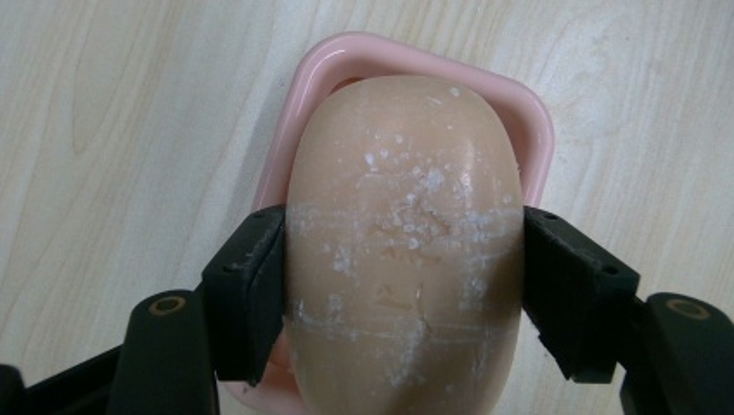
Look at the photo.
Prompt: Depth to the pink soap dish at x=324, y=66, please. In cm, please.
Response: 11.8 cm

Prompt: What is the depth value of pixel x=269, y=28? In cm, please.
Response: 14.5 cm

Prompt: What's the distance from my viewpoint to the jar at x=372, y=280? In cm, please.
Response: I don't see any jar in this image.

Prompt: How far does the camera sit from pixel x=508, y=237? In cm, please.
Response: 8.2 cm

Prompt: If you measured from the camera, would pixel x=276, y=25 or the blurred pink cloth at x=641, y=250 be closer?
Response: I can't spot any blurred pink cloth.

